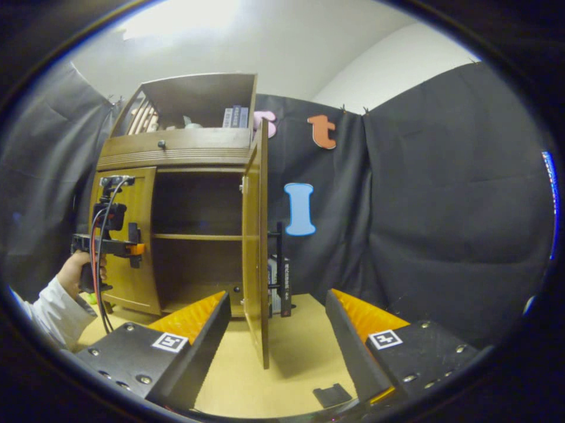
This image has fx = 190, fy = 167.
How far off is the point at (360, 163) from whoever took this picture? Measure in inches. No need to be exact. Roughly 43 inches.
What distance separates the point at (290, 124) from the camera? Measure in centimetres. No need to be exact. Roughly 106 centimetres.
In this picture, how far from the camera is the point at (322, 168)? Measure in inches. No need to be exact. Roughly 42 inches.
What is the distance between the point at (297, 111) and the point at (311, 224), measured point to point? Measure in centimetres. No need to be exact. Roughly 84 centimetres.
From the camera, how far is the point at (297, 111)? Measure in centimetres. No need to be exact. Roughly 108 centimetres.
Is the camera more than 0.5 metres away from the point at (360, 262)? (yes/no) Yes.
